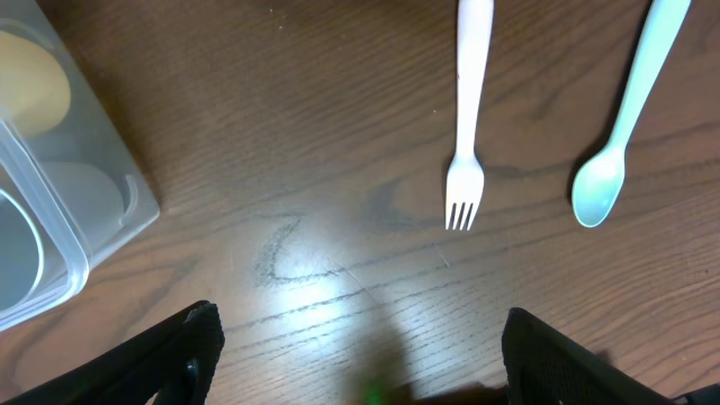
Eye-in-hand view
Relative to my fingertips, how far to the side is the fork? Report lengths in cm. Answer in a sentence. The lateral move that lines the hand up with the fork is 7.3 cm right.
Give the horizontal offset in the image from the fingertips to the pale blue spoon. Report lengths in cm. Answer in a sentence. The side offset from the fingertips to the pale blue spoon works out to 16.6 cm right.
How far ahead of the fingertips, along the gripper's axis, is the pale blue spoon? Report lengths in cm. Answer in a sentence. The approach-axis offset between the TCP and the pale blue spoon is 16.3 cm.
After going 4 cm forward, am I still short of the container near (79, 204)? yes
How far does the hand need to go straight ahead to be even with the fork? Report lengths in cm. Answer in a sentence. Ignoring sideways offset, the fork is ahead of the fingertips along the gripper's axis by 16.1 cm.
Which way is the container from the gripper, left or right? Answer in a sentence. To bring the tool in line with the container, nudge it left.
